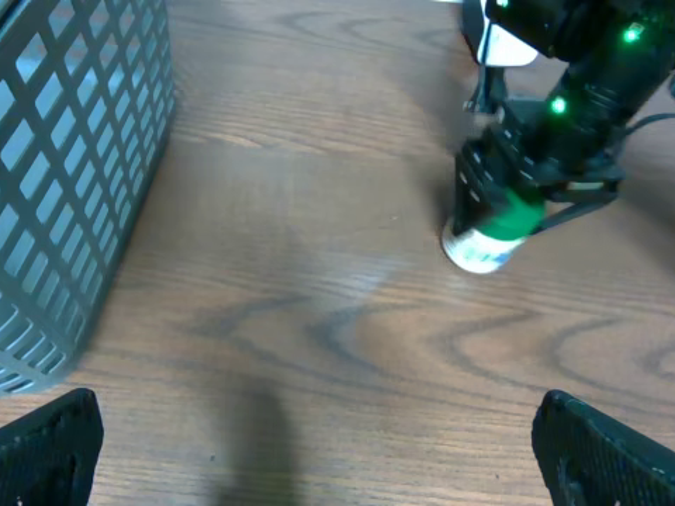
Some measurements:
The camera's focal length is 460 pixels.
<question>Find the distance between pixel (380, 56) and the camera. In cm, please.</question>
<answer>61.6</answer>
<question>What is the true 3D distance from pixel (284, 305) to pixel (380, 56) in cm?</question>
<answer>38.6</answer>
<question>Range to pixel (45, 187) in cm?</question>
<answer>24.3</answer>
